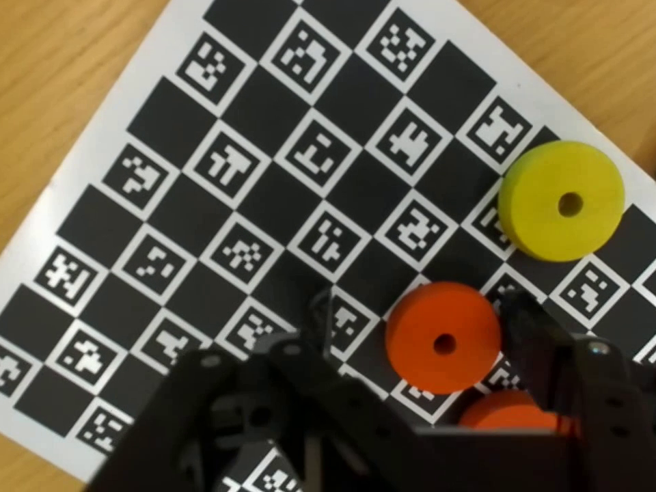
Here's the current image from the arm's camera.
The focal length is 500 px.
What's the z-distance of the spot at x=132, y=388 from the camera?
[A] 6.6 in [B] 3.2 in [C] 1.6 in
A
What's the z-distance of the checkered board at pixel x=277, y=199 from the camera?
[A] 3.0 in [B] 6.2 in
B
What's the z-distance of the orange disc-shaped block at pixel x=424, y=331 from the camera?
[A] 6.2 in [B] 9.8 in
A
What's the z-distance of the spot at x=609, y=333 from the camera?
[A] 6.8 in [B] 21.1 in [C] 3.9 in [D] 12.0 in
A
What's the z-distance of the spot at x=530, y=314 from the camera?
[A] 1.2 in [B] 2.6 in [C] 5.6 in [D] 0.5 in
C
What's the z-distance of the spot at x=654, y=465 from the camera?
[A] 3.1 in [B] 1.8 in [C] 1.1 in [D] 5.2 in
A
